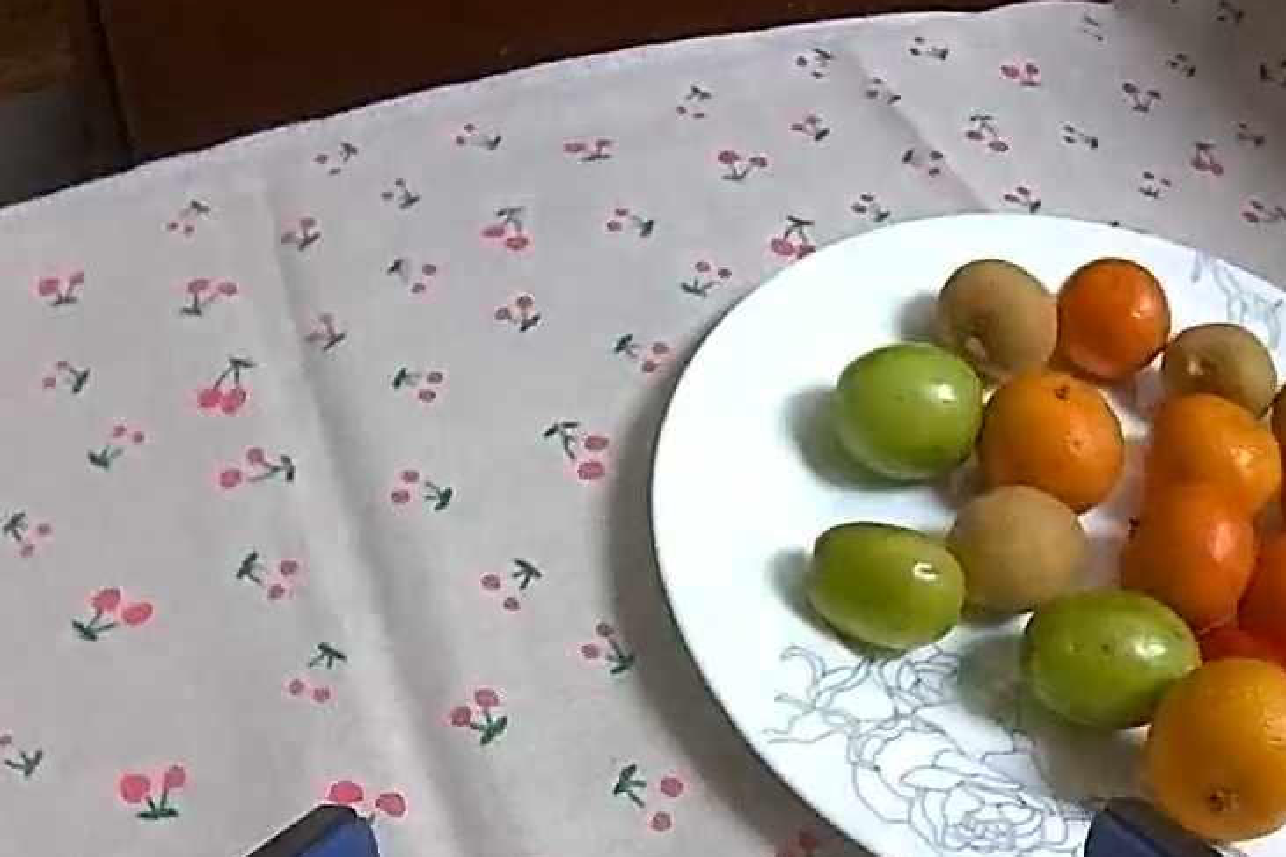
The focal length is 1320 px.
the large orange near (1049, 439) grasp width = 0.032 m
